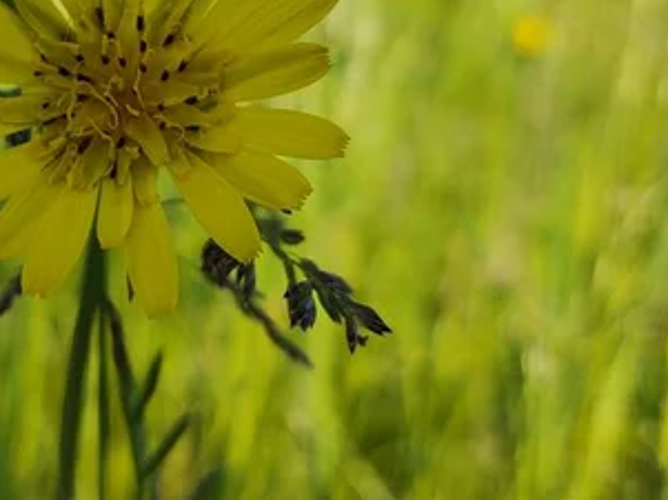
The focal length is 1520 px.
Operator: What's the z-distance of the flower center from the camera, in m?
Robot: 0.163
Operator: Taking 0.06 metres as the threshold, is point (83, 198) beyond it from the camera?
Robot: Yes
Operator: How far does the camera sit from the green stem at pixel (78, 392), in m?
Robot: 0.162
